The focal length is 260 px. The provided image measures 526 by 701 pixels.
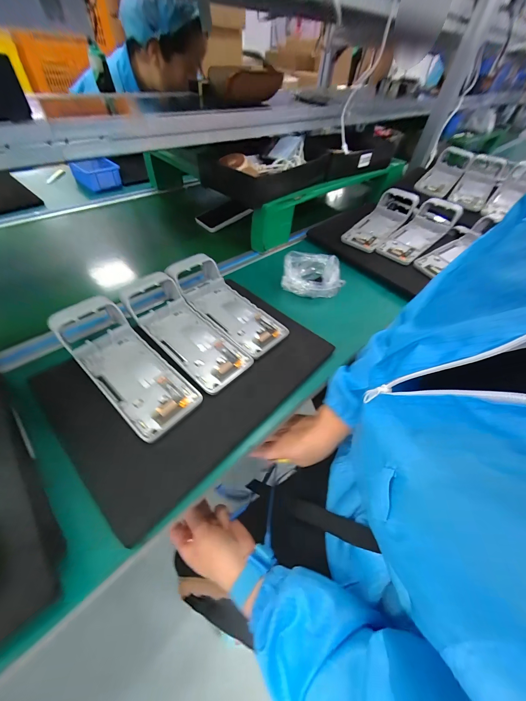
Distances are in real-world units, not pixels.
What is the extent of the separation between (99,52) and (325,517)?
1097 millimetres

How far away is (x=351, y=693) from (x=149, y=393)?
0.33 metres

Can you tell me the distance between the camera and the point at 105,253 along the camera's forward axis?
0.77m

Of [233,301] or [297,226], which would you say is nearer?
[233,301]

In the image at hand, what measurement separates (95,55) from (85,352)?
2.628 ft

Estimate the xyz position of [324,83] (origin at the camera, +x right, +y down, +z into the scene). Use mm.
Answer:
(276, -1201, 1168)

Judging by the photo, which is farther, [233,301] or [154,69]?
[154,69]

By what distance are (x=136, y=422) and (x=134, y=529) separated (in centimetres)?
10.5

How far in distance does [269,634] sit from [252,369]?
26.7 centimetres

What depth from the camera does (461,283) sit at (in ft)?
0.76

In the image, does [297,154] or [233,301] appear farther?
[297,154]

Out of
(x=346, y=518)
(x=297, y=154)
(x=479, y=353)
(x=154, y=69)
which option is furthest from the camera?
(x=154, y=69)

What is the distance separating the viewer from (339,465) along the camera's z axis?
381 millimetres

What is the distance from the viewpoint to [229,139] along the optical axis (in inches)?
20.71

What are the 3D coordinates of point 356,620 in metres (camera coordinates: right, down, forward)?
(0.089, 0.257, 0.247)

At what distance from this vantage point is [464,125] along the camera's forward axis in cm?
143.0

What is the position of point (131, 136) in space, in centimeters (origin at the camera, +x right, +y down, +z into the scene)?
(-20.8, -33.9, 41.2)

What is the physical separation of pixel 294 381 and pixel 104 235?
2.402 ft

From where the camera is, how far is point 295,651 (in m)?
0.24

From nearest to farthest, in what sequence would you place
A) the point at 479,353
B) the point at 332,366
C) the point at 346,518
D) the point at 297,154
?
the point at 479,353 < the point at 346,518 < the point at 332,366 < the point at 297,154

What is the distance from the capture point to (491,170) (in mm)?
776

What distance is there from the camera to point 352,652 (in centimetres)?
22.5

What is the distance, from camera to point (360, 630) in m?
0.24
